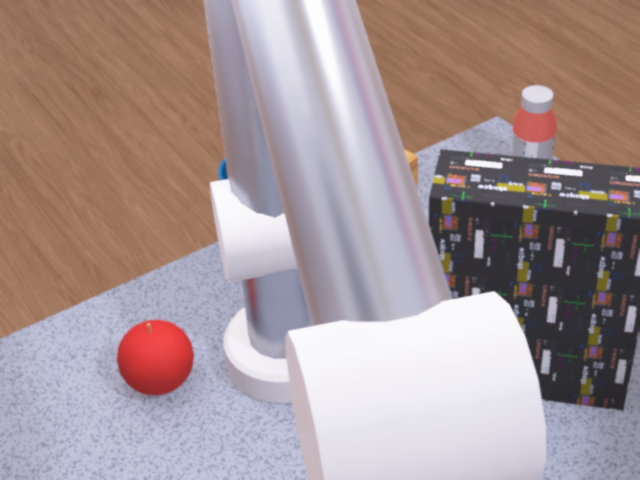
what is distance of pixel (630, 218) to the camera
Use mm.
Along the camera's viewing axis, pixel (630, 218) is 831 millimeters out.
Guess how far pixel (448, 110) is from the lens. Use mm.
Pixel (448, 110) is at a depth of 2887 millimeters.
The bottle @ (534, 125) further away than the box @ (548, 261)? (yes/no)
yes
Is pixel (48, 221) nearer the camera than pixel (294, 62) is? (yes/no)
no
